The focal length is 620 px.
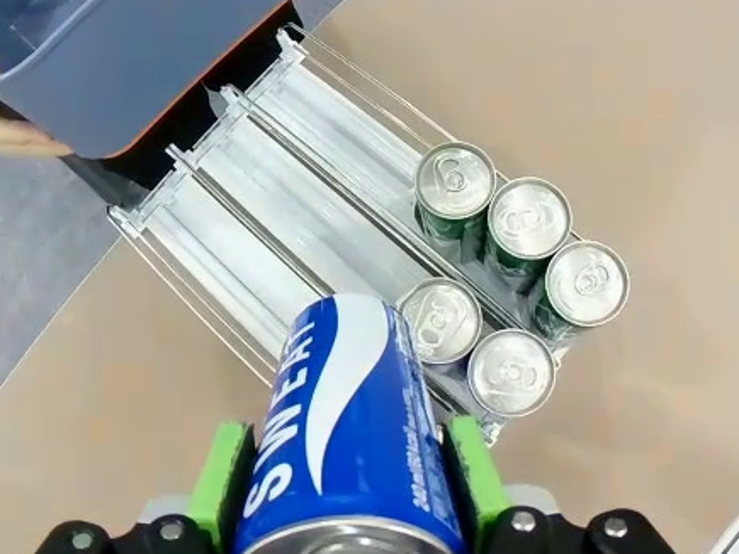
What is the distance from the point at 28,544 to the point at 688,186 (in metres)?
0.724

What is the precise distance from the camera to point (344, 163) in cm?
53.8

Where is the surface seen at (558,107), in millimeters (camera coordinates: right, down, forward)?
(172, -152, 525)

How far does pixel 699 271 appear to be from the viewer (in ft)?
1.572

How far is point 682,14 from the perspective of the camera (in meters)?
0.526

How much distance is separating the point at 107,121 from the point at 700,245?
0.470 m

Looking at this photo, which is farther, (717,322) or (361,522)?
(717,322)

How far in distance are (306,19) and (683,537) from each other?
1613 mm

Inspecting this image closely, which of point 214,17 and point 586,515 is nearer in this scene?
point 214,17

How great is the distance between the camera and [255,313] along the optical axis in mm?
524

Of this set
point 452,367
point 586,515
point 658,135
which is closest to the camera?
point 452,367

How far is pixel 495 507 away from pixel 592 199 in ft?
1.448

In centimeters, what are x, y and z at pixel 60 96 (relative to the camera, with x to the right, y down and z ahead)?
(-14.5, -8.5, 25.5)

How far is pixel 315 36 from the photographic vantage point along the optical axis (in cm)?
57.6

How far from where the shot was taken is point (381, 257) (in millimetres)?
517

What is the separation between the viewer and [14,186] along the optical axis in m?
1.651

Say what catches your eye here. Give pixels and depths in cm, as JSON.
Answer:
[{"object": "blue can", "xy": [350, 415], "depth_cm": 13.3}]

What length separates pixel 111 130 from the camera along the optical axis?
298 mm
